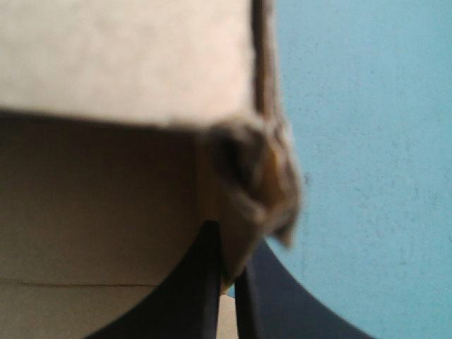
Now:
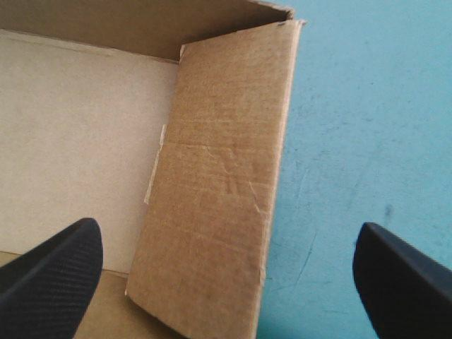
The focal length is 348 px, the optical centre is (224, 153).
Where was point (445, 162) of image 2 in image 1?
[354, 126]
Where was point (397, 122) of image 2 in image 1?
[301, 95]
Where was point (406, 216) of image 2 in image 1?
[327, 182]
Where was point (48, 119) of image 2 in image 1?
out of view
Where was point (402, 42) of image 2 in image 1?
[292, 27]
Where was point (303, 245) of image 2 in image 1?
hidden
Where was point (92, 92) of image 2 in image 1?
out of view
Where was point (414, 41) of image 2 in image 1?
[303, 26]
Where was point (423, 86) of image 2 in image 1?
[318, 62]
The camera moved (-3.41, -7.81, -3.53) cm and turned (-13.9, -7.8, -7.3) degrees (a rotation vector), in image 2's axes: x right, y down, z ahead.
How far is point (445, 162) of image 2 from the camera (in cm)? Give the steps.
In image 1: (354, 126)
Lens distortion: small
With the camera's turn undone = (354, 126) rotated by (13.9, 7.8, 7.3) degrees = (427, 55)
Shift in y = 55 - 162 = -107 px
Pixels from centre = 55 - 153 = -98 px
Depth = (focal length * move down - pixels from centre * move ahead) / shift = (348 * (-7.81) - (-98) * (-3.53)) / (-107) = (-2717.88 - 345.94) / (-107) = -3063.82 / (-107) = 28.6 cm
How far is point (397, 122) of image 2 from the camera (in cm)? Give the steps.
In image 1: (301, 95)
Lens distortion: small
With the camera's turn undone = (301, 95) rotated by (13.9, 7.8, 7.3) degrees = (374, 13)
Shift in y = 13 - 122 = -109 px
Pixels from centre = 13 - 153 = -140 px
Depth = (focal length * move down - pixels from centre * move ahead) / shift = (348 * (-7.81) - (-140) * (-3.53)) / (-109) = (-2717.88 - 494.2) / (-109) = -3212.08 / (-109) = 29.5 cm
